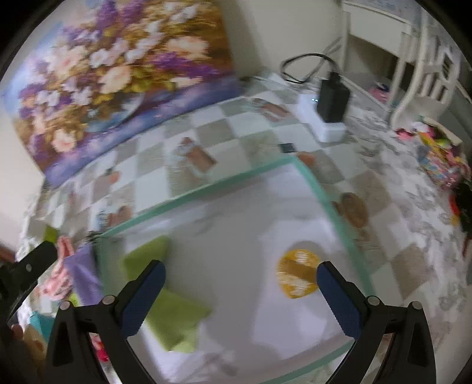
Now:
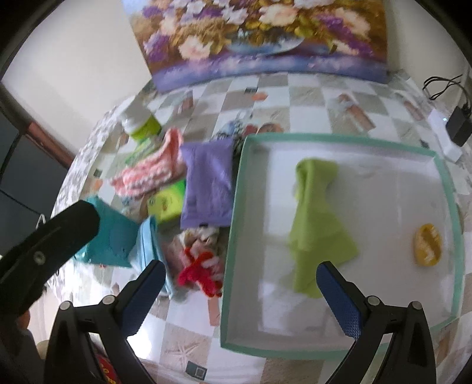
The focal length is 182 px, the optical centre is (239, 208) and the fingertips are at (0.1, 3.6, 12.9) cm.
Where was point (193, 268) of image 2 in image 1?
[103, 350]
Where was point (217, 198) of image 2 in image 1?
[97, 295]
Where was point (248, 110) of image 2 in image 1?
[108, 196]
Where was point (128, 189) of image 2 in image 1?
[54, 295]
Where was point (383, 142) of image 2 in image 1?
[216, 184]
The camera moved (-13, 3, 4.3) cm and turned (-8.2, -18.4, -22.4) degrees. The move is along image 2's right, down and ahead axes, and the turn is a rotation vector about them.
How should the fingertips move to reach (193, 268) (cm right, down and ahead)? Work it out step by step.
Match in image 1: (103, 350)
Lens distortion: too large to triangulate
Depth ≈ 15.7 cm
Right of the camera ≈ -4.2 cm
Down from the camera ≈ 5.5 cm
Offset = (right, down, depth) - fingertips = (-4.2, 5.5, 15.7) - (0.1, 3.6, 12.9) = (-4.3, 1.9, 2.8) cm
Between the fingers? no
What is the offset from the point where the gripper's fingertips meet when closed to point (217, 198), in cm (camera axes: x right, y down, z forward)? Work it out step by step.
Match in image 1: (97, 295)
Lens distortion: too large to triangulate
Depth ≈ 18.9 cm
Right of the camera = (x - centre x) · depth / focal length = (217 - 239) · 18.9 / 182 = -2.3 cm
Down from the camera = (y - centre y) · depth / focal length = (198 - 208) · 18.9 / 182 = -1.0 cm
Offset = (right, down, depth) - fingertips = (-2.3, -1.0, 18.9) - (0.1, 3.6, 12.9) = (-2.4, -4.6, 6.0) cm
Between the fingers? no
